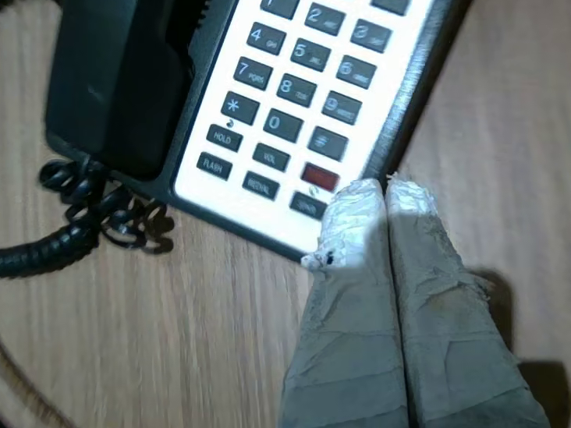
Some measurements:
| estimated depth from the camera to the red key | 208 mm |
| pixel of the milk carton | not in frame |
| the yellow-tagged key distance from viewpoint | not in frame |
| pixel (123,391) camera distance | 256 mm |
